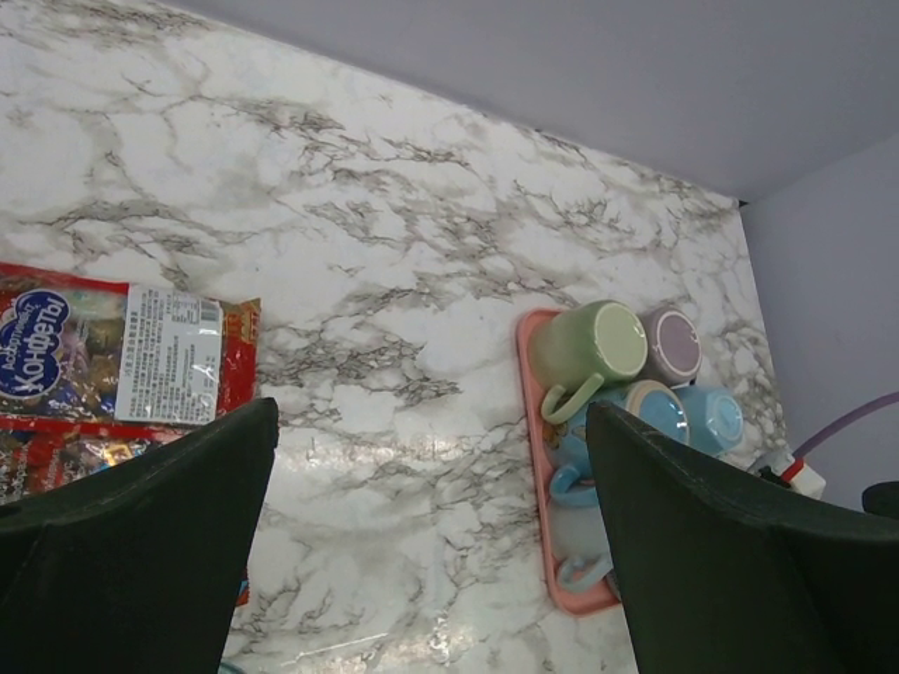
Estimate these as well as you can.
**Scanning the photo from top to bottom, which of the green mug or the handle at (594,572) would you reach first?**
The green mug.

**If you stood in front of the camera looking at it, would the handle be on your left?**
Yes.

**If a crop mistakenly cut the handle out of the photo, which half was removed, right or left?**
Right.

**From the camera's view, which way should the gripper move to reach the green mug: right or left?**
Right.

